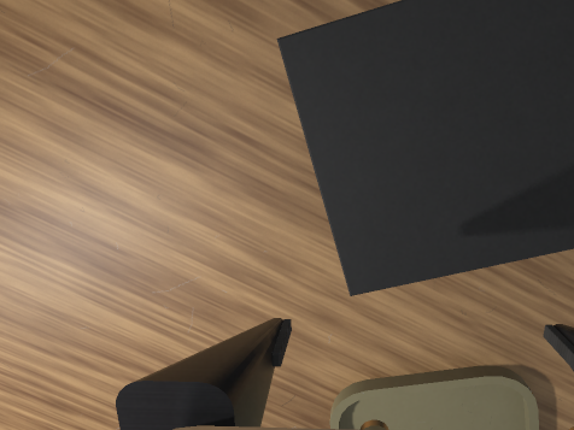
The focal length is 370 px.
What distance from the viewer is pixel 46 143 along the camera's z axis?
0.236m

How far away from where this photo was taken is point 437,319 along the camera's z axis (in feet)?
0.701

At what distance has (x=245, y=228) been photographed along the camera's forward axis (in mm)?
224

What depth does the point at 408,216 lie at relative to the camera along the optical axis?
0.143m

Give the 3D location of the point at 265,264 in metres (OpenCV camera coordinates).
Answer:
(-0.010, 0.031, 0.228)

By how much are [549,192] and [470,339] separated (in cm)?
12.1

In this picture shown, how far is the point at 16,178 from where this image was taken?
246 millimetres

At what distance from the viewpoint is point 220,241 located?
230 mm

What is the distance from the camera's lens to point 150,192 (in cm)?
23.1

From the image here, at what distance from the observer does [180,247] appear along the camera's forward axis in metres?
0.237

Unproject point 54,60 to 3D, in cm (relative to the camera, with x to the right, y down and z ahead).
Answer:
(-11.8, -8.0, 22.2)

